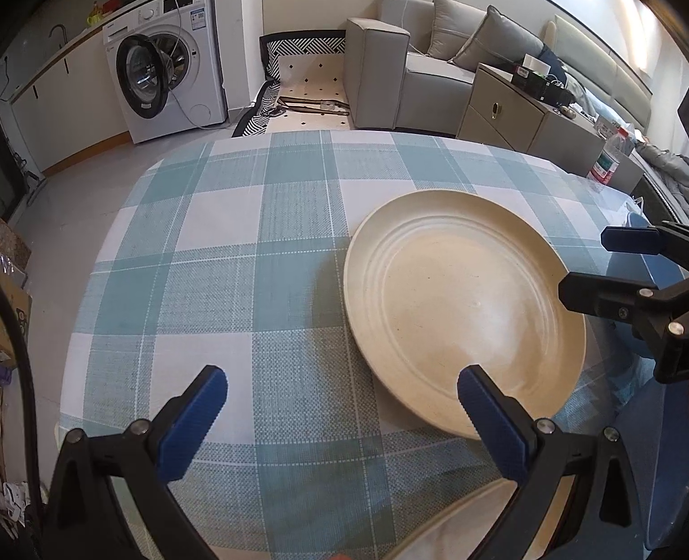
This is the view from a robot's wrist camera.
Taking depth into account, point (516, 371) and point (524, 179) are 27.2 cm apart.
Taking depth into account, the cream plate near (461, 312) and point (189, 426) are 17.9 cm apart.
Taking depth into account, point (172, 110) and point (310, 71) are 92.2 cm apart.
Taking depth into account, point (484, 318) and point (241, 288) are 17.7 cm apart.
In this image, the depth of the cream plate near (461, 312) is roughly 18.5 cm.
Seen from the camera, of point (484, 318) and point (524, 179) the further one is point (524, 179).
